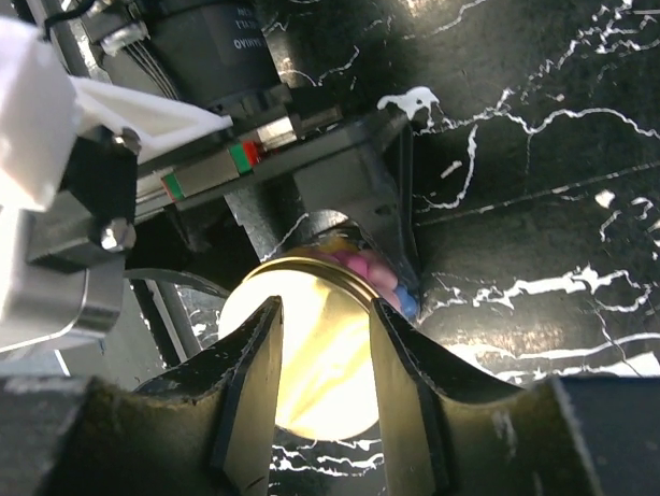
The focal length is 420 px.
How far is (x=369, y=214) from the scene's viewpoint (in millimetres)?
147

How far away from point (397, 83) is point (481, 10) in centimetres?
4.5

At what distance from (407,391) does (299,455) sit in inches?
9.73

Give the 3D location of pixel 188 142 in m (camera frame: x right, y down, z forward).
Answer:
(-0.039, -0.029, 0.115)

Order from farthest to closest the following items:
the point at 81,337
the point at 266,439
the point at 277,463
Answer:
the point at 277,463 → the point at 266,439 → the point at 81,337

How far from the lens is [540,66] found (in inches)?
6.83

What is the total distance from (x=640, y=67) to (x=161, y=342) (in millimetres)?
326

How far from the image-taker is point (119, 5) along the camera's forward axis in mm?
120

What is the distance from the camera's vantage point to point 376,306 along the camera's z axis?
13.3 cm

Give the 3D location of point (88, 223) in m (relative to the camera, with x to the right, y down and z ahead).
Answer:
(-0.039, -0.004, 0.067)

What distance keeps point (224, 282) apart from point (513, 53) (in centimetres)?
16.3

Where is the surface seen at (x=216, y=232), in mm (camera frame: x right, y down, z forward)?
(-57, -8, 213)

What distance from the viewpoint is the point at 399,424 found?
8.4 cm

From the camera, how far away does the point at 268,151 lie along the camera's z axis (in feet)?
0.40

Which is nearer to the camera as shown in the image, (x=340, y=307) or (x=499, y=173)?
(x=340, y=307)

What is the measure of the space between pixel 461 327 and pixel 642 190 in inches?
3.92

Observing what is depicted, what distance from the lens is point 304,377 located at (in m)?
0.18

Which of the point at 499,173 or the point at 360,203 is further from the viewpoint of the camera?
the point at 499,173

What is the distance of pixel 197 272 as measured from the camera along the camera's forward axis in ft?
0.62

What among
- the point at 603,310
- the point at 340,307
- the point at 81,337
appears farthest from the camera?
the point at 603,310

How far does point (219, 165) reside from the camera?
0.385 feet

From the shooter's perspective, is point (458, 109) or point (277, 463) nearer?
point (458, 109)

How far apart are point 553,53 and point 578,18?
0.01m
